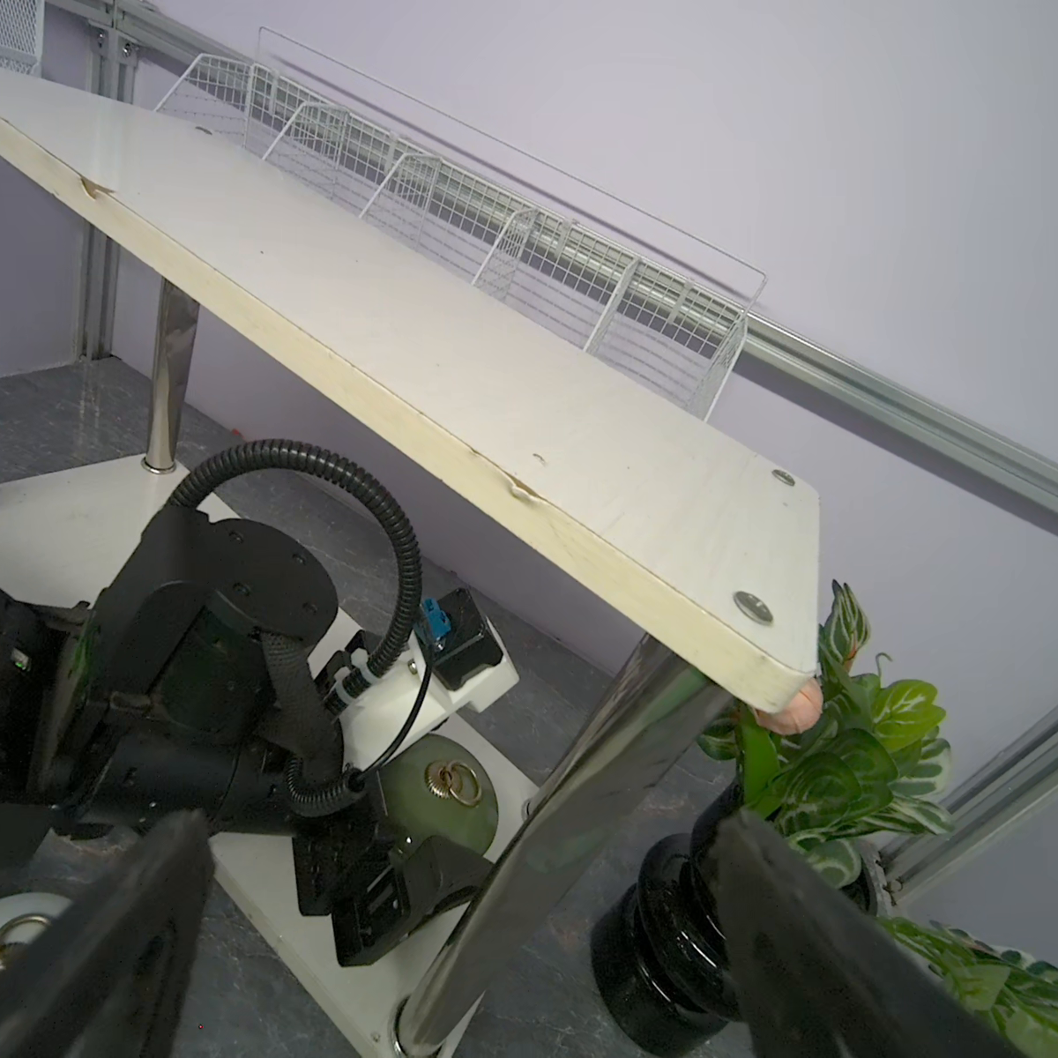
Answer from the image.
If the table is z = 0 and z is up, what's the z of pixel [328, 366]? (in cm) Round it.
Its height is 0 cm.
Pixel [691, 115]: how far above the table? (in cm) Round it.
Its height is 15 cm.
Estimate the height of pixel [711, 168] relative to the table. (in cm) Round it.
It's 12 cm up.
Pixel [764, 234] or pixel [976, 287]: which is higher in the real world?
It's pixel [976, 287].
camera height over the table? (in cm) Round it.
The camera is at 8 cm.
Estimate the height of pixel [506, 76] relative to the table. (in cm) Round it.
Its height is 12 cm.
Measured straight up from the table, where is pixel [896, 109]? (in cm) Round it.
It's 20 cm up.
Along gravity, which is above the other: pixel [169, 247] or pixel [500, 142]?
Pixel [500, 142] is higher.
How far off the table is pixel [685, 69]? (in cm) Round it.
Its height is 17 cm.
